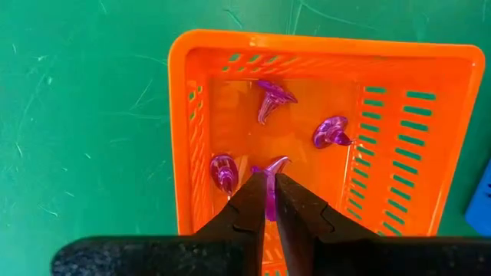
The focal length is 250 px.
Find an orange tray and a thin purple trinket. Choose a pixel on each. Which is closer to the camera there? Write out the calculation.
Orange tray: at (401, 87), depth ≈ 11.4 cm
Thin purple trinket: at (330, 134), depth ≈ 14.1 cm
Compare the depths: 11.4 < 14.1
Closer: orange tray
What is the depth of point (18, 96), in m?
0.109
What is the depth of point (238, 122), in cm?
13.0
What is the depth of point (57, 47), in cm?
10.7
